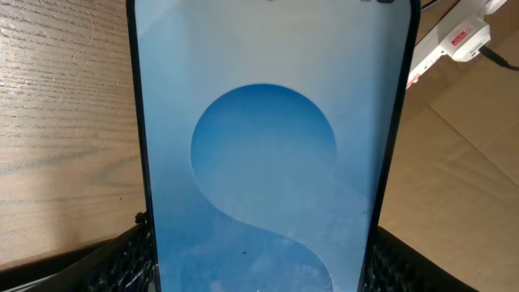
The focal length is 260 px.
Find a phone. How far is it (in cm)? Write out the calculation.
Pixel: (271, 76)
Opposite edges: (141, 146), (392, 146)
Size in the image = 392 − 141 = 251 px
True size ≈ 7.4 cm
Depth = focal length × true size / size in the image = 260 × 7.4 / 251 = 7.7 cm
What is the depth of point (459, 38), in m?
0.337
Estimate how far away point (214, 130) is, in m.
0.076
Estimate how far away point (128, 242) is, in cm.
7.6
